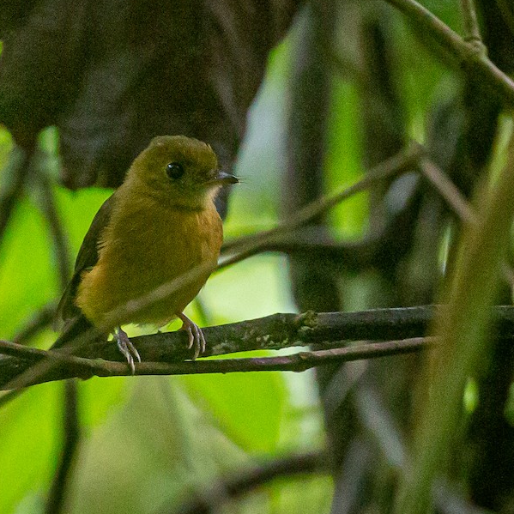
The bird @ x=148, y=244 — how wide is it in reality in inches?
I'd say 2.0 inches.
Estimate the real-world distance between the withered leaf @ x=133, y=35 and the bird @ x=148, y=244. Report lengths in inches.
It comes to 4.6 inches.
For the withered leaf @ x=133, y=35 and the bird @ x=148, y=244, which is farther from the camera?
The more distant is the bird.
